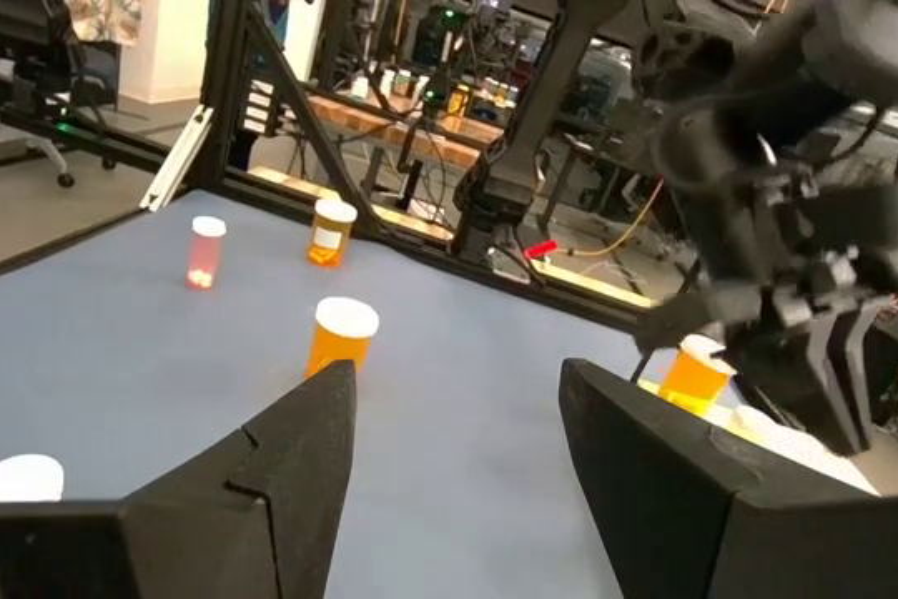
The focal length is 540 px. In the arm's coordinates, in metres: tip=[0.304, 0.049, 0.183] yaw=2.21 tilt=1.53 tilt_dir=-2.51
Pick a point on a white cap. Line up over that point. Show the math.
White cap: at (27, 476)
Spot straight below the gripper: below the image
Gap right in the image ≈ -0.129 m
Gap up in the image ≈ 0.070 m
Image right, in the arm's axes = (cos(yaw), sin(yaw)) = (cos(2.21), sin(2.21)) = (-0.597, 0.803)
Image up, in the arm's axes = (-sin(yaw), cos(yaw)) = (-0.803, -0.597)
Move = gap right × image right + gap up × image up = -0.129 × (-0.597, 0.803) + 0.070 × (-0.803, -0.597) = (0.021, -0.145) m
Goal = tip + move = (0.304, 0.049) + (0.021, -0.145) = (0.325, -0.096) m
Distance to move = √(0.021² + (-0.145)²) = 0.147 m
Lined up to begin with (within 0.02 m)? 0.147 ≥ 0.02, so no
